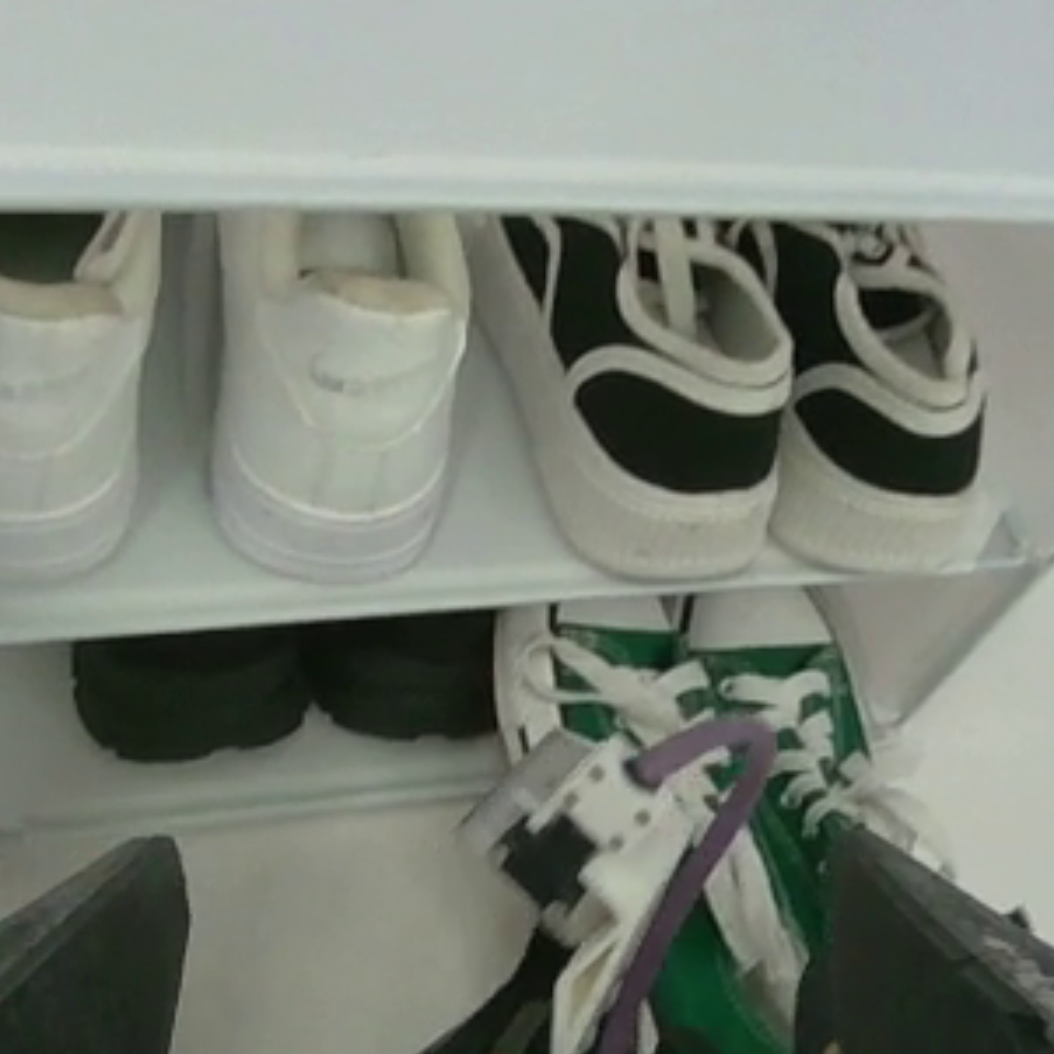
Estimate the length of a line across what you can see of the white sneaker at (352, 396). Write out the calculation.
Actual span ~ 7.1 cm
Edges: (220, 392), (451, 399)
Span in pixels = sqrt((451 - 220)**2 + (399 - 392)**2) = 231 px
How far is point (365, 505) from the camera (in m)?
0.414
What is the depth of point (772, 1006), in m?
0.498
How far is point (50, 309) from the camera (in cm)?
34.2
